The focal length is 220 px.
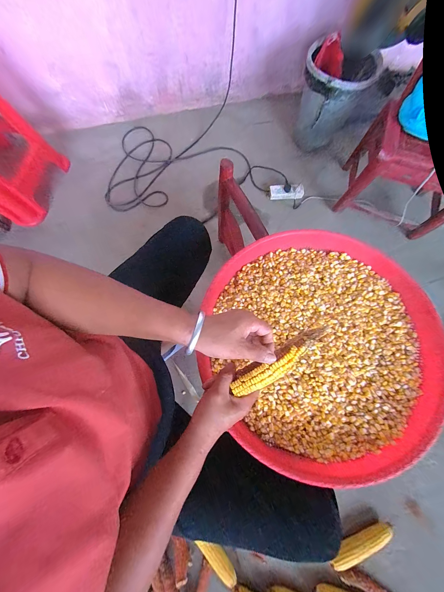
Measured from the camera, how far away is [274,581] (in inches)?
26.01

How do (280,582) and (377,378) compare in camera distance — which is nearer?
(377,378)

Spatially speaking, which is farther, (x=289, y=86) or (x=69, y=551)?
(x=289, y=86)

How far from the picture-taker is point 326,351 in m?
0.44

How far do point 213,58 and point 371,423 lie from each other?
148.2 cm

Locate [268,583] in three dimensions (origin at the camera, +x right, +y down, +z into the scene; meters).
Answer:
(0.138, 0.853, 0.656)

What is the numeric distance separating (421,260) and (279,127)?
3.082 feet

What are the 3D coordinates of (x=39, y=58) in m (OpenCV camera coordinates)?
(-0.709, -0.923, 0.858)

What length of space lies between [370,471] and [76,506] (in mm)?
427

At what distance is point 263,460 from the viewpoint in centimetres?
36.2

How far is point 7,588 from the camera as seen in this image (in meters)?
0.13

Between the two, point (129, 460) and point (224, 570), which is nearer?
point (129, 460)

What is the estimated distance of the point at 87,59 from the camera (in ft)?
2.94

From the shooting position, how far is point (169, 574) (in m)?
0.66

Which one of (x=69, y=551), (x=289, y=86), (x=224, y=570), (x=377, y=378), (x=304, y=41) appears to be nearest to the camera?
(x=69, y=551)

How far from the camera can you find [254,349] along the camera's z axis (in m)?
0.30

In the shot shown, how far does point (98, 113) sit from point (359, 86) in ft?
3.65

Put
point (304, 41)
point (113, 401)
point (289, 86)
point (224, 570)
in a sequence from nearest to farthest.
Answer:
1. point (113, 401)
2. point (224, 570)
3. point (304, 41)
4. point (289, 86)

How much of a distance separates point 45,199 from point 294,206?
105.5cm

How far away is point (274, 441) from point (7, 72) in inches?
62.00

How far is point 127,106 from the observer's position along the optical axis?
41.46 inches

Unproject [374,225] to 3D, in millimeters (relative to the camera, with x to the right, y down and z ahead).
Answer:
(668, -308, 971)

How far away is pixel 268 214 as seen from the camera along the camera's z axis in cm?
101.7
